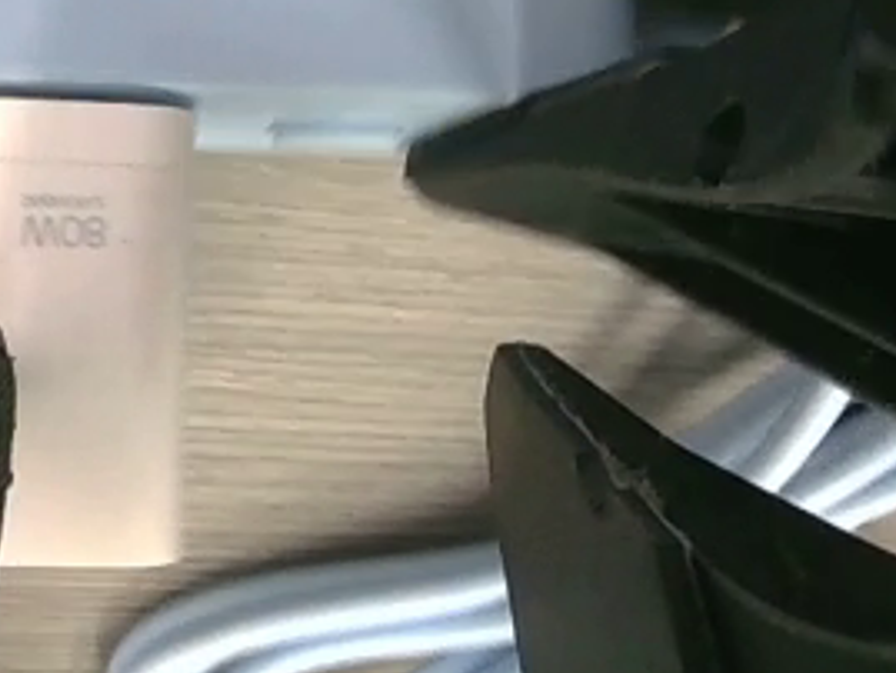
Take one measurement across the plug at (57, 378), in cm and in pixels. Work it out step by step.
Actual size ≈ 5.5 cm
Opposite edges: (52, 568), (66, 98)
Size in pixels = √((66 − 52)² + (568 − 98)²) = 470 px
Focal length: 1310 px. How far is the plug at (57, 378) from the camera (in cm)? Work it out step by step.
Distance = focal length × actual size ÷ size in pixels = 1310 × 5.5 ÷ 470 = 15.3 cm
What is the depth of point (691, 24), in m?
0.188
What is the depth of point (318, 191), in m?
0.226
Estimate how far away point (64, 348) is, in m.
0.153
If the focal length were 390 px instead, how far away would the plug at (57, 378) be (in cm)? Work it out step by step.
Distance = focal length × actual size ÷ size in pixels = 390 × 5.5 ÷ 470 = 4.6 cm
